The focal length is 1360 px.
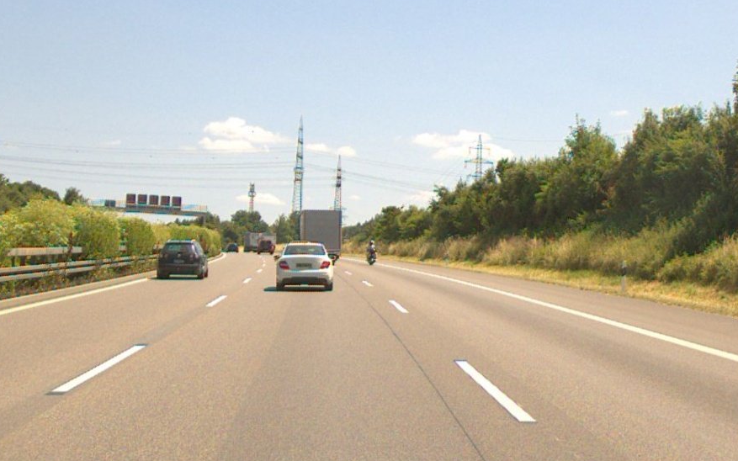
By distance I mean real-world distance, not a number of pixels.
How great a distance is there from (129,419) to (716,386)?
6.66m

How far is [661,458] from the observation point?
985 cm

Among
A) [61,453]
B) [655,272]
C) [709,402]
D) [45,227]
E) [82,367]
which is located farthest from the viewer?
[655,272]

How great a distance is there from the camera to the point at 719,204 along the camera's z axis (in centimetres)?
5420

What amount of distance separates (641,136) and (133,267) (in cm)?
2770

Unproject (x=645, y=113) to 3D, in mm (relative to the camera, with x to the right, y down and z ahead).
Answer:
(13689, -5514, 67154)

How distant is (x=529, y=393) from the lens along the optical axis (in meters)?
13.9

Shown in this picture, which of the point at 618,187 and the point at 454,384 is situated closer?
the point at 454,384

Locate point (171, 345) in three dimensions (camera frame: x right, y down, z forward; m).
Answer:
(-2.85, 1.58, 19.68)

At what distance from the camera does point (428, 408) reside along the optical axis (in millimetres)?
12466

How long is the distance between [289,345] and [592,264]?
146 ft

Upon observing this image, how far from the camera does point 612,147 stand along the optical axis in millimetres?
79313

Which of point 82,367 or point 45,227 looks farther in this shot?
point 45,227

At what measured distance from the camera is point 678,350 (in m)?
19.9

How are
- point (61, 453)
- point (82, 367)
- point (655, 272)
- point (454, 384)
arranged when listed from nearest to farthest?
1. point (61, 453)
2. point (454, 384)
3. point (82, 367)
4. point (655, 272)

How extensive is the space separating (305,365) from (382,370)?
1134mm

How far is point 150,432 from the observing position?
35.5ft

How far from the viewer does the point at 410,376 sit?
50.6 ft

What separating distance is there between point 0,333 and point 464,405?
11377 mm

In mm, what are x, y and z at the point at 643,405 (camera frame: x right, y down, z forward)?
(2630, 1603, 12970)

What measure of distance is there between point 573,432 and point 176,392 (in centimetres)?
449

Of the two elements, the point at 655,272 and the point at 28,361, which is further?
the point at 655,272

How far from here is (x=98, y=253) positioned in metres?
44.9
